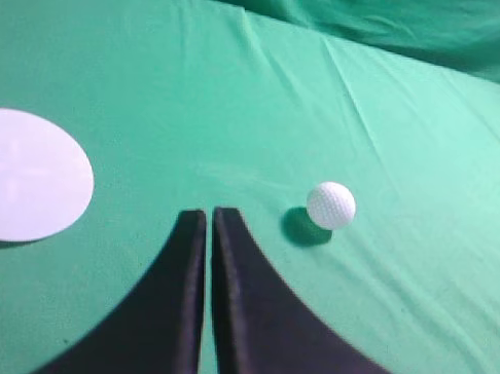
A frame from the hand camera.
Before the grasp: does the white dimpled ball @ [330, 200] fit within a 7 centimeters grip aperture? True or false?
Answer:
true
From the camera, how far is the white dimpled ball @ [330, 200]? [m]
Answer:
around 0.413 meters
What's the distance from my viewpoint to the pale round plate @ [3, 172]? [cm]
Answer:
around 36.1 centimeters
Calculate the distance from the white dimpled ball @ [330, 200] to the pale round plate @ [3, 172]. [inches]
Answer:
around 9.9 inches
